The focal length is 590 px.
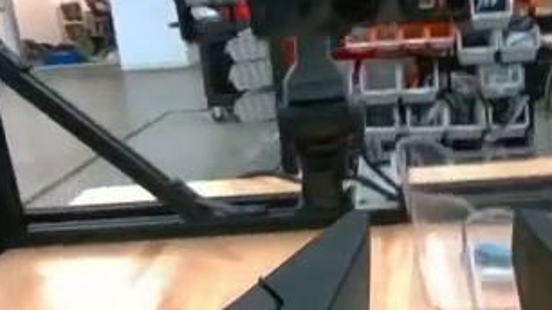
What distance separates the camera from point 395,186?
2.160 ft

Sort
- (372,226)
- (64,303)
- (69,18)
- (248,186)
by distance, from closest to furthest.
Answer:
(64,303) → (372,226) → (248,186) → (69,18)

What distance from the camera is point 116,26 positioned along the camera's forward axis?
17.587 ft

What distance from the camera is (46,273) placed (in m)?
0.643

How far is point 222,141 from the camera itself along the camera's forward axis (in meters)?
3.928

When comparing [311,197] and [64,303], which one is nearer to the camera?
[64,303]

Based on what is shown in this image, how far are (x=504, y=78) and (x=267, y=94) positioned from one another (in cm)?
110.3

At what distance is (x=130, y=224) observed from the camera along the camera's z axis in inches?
27.26

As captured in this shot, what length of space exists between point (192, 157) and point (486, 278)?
3236 mm

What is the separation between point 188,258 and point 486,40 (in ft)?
5.661

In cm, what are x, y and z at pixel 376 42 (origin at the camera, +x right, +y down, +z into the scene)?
(38.0, -42.4, 214.7)

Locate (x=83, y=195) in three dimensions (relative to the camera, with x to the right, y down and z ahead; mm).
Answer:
(-245, 52, 824)

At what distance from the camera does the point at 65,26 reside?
17.848ft

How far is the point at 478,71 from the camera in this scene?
81.36 inches

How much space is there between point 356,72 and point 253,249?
1.659m

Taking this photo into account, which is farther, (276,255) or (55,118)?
(55,118)

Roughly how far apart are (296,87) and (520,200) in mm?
273

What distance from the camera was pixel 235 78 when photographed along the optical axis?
9.002ft

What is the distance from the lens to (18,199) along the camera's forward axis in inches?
27.96

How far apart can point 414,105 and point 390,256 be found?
1685mm

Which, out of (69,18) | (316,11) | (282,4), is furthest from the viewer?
(69,18)

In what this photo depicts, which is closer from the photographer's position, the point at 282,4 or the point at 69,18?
the point at 282,4

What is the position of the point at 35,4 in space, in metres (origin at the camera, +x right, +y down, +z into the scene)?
(-2.031, -1.308, 5.404)
